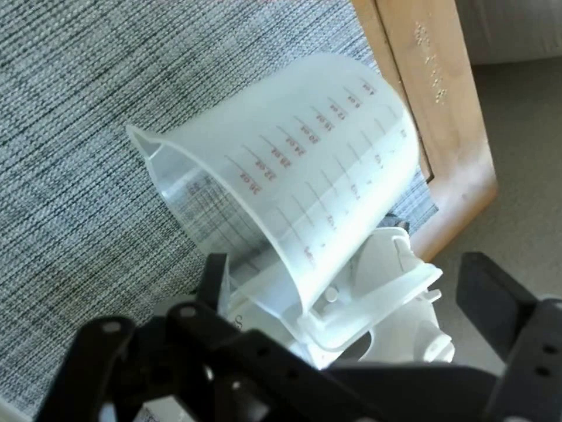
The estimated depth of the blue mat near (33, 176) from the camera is 23.1 centimetres.
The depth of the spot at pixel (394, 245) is 32.1 centimetres.
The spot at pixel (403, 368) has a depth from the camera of 9.6 centimetres.
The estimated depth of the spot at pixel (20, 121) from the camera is 22.2 centimetres.
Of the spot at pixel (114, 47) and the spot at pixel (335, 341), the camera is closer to the spot at pixel (114, 47).
